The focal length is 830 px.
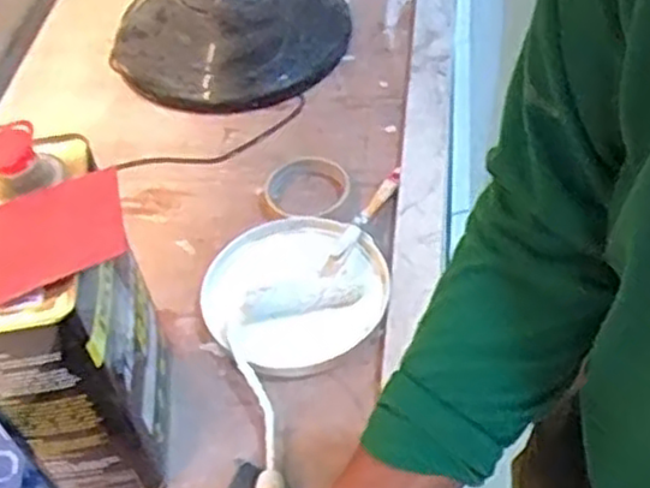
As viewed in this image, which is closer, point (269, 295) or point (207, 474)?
point (207, 474)

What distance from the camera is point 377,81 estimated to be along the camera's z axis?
0.984 metres

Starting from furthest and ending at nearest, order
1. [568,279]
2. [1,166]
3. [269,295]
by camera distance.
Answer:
[269,295]
[1,166]
[568,279]

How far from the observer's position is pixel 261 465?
2.215 feet

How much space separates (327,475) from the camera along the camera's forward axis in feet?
2.164

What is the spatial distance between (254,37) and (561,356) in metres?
0.647

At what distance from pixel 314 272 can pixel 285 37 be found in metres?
0.345

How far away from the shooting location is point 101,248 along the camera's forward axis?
0.523m

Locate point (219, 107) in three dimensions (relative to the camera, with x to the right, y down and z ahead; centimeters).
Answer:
(-12.2, -15.7, 96.9)

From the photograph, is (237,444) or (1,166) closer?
(1,166)

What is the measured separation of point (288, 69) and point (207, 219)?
0.758ft

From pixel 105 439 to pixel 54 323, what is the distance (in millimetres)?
132

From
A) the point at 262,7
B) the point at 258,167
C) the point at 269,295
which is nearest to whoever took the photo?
the point at 269,295

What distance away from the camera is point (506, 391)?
46.0 cm

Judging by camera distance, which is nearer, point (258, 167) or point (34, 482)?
point (34, 482)

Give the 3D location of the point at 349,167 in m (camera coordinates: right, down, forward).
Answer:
(0.026, -0.081, 0.887)

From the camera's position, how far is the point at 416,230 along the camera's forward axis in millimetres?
810

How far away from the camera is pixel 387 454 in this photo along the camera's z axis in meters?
0.474

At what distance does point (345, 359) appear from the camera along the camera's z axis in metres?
0.718

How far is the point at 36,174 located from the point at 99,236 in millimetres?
67

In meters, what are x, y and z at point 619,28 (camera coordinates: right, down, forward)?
(0.117, -0.086, 0.328)

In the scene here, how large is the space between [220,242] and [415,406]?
401 millimetres

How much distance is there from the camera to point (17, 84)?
1.055 metres
